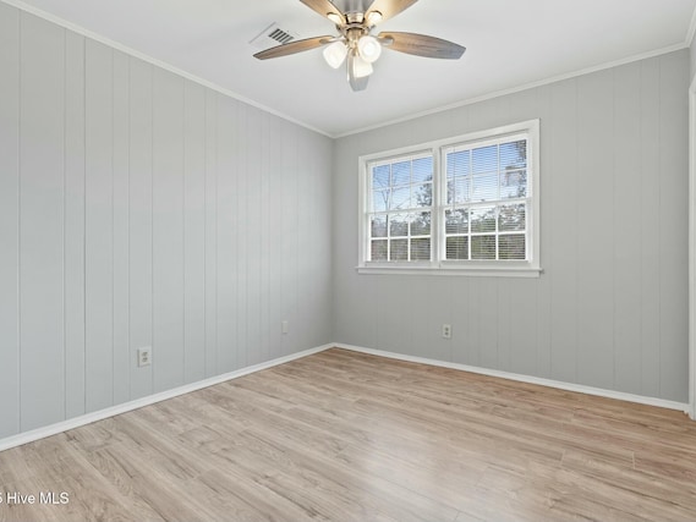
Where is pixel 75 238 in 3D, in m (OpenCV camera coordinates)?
(-1.78, -0.14, 2.46)

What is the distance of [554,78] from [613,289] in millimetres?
1785

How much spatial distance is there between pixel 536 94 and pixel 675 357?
7.59 feet

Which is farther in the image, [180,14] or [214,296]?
[214,296]

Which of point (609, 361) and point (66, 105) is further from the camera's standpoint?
point (609, 361)

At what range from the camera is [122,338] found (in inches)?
106

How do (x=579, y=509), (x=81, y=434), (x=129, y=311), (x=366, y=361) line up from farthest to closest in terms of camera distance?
(x=366, y=361)
(x=129, y=311)
(x=81, y=434)
(x=579, y=509)

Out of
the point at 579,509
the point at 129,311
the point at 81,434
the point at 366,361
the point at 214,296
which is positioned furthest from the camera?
the point at 366,361

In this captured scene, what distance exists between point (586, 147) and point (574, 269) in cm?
99

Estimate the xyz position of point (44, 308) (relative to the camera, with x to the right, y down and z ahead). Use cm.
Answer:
(-187, 29, 232)

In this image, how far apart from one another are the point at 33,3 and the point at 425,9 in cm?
235

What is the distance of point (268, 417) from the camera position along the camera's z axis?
256 cm

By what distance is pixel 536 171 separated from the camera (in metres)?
3.26

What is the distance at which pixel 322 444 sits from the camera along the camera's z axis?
7.18 ft

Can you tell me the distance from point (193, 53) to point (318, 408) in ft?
9.11

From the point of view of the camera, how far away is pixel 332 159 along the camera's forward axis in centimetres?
468

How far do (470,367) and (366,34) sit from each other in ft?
9.59

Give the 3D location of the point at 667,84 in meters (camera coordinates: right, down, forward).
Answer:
(2.30, -1.27, 2.71)

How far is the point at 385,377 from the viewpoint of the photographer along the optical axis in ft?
11.3

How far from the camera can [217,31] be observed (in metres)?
2.53

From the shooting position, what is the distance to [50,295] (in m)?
2.35

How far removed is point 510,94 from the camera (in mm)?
3391

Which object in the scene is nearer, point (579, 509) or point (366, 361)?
point (579, 509)
